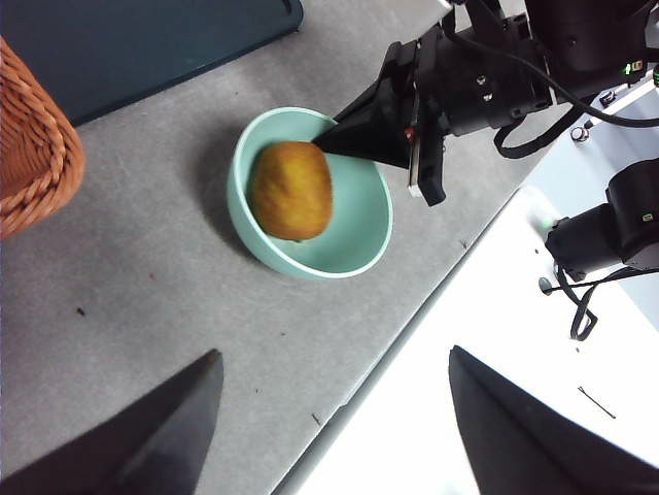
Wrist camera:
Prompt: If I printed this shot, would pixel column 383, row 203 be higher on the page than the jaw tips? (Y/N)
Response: Y.

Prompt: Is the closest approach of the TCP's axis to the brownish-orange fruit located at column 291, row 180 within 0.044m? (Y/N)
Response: Y.

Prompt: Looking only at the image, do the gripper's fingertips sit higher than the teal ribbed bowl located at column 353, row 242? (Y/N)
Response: N.

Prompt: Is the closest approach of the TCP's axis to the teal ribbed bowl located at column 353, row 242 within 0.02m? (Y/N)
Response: N.

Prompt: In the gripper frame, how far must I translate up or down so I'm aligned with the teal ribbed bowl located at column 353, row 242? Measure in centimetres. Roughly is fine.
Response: 4 down

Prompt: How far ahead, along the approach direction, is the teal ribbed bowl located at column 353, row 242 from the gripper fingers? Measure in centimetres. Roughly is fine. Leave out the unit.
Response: 21

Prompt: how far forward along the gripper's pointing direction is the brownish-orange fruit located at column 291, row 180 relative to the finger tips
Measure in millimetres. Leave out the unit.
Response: 199

